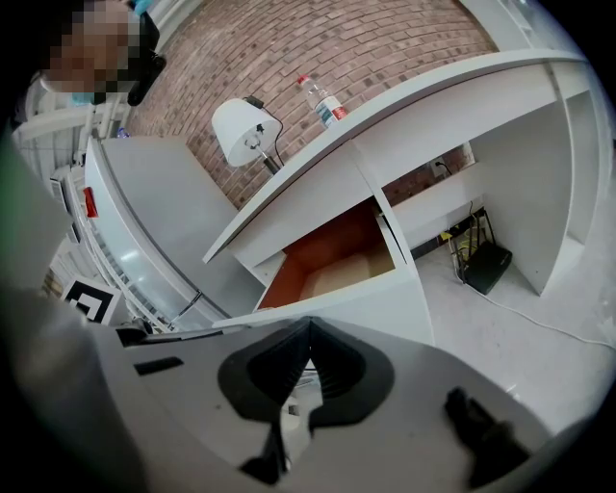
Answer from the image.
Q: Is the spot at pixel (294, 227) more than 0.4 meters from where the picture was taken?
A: Nope.
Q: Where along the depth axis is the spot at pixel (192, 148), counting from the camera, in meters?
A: ~0.660 meters.
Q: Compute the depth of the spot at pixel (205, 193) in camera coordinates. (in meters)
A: ~0.615 meters.
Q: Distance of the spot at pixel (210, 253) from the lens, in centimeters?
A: ~23.9 centimeters.
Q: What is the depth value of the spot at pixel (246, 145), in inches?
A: ~16.3 inches.
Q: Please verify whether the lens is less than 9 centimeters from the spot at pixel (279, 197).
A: Nope.
